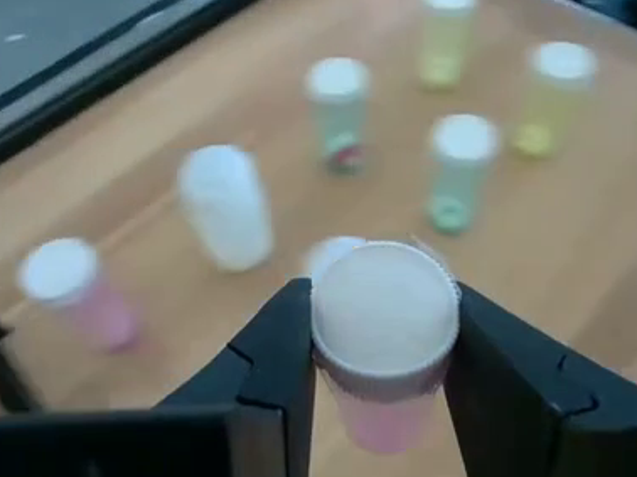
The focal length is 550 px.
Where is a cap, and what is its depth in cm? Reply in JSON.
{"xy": [337, 76], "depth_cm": 25.9}
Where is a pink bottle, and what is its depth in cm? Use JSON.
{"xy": [61, 278], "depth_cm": 20.5}
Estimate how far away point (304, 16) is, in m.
0.619
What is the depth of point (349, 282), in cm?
9.6
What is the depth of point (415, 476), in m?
0.217
